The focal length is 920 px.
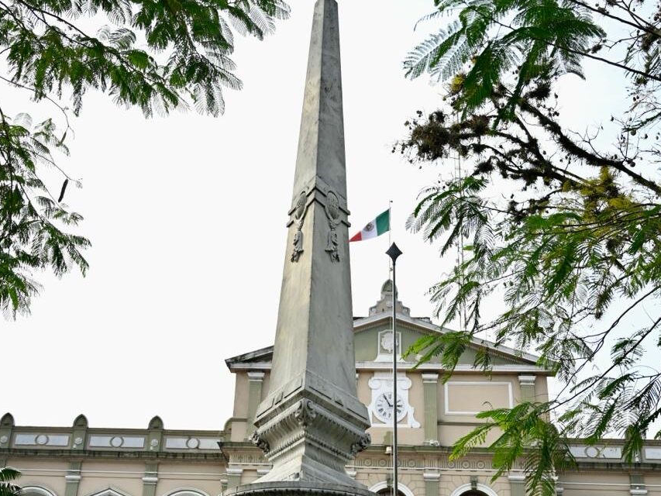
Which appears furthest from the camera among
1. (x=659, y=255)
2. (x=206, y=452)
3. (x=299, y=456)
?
(x=206, y=452)

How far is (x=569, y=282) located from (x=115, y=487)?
17.7 meters

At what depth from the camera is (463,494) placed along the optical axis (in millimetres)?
20382

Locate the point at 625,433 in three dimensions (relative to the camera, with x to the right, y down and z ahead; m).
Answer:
(1.74, 1.09, 5.48)

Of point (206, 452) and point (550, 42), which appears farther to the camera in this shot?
point (206, 452)

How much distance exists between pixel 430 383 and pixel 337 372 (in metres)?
17.6

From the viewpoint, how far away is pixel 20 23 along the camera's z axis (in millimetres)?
5774

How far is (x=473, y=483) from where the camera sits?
2031cm

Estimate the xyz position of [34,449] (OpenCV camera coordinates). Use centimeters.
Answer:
(-705, 481, 2177)

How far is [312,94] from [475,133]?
3.74m

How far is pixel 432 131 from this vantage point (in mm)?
9265

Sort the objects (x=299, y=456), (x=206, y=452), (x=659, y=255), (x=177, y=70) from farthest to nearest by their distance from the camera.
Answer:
(x=206, y=452) → (x=177, y=70) → (x=659, y=255) → (x=299, y=456)

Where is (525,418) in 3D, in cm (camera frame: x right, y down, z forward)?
(119, 104, 569)

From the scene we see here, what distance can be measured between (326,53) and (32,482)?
1841 centimetres

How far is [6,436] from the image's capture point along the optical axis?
72.1 ft

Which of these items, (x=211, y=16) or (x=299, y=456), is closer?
(x=299, y=456)

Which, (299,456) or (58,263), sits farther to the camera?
(58,263)

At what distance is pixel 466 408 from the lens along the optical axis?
844 inches

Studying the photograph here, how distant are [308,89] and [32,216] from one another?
2.99 meters

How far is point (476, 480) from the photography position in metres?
20.4

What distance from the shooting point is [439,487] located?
66.8 feet

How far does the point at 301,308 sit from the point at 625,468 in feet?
59.1

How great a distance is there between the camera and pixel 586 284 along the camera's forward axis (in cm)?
609
